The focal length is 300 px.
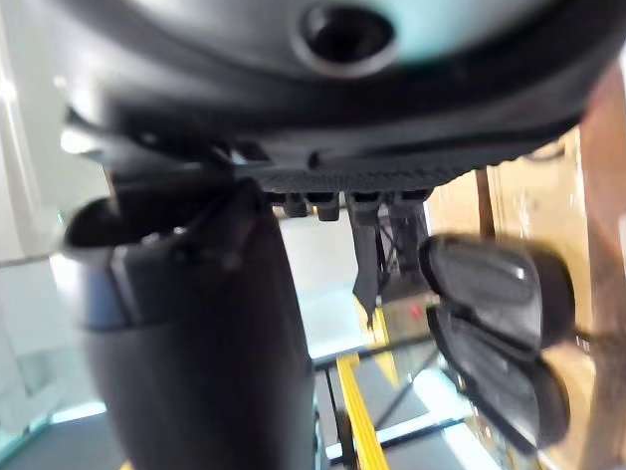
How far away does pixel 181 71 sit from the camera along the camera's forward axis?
5.0cm

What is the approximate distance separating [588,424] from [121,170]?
21.82 inches

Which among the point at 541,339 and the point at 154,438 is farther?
the point at 541,339

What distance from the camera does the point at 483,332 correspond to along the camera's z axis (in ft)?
1.507

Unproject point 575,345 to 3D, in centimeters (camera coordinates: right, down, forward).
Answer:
(30.8, 12.9, 34.4)

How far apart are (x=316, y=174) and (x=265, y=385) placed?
4.8 centimetres

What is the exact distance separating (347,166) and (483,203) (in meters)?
0.429

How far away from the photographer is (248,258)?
0.061 m

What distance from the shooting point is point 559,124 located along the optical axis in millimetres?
61

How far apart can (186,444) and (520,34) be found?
0.090m

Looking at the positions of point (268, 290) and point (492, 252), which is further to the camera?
point (492, 252)

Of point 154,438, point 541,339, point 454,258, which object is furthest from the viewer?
point 454,258

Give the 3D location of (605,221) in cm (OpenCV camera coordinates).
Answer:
(28.8, -1.3, 28.8)

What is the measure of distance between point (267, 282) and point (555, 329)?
0.422 metres

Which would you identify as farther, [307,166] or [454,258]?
[454,258]

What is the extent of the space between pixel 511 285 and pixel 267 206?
425mm

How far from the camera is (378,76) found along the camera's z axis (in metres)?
0.052

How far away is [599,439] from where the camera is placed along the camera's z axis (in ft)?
1.155

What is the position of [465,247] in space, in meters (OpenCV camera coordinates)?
(0.240, 0.020, 0.470)

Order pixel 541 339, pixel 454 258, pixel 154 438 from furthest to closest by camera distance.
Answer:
pixel 454 258 → pixel 541 339 → pixel 154 438

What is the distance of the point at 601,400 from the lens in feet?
1.146

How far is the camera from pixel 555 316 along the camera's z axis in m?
0.343

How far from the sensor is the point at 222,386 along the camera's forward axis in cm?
5.6
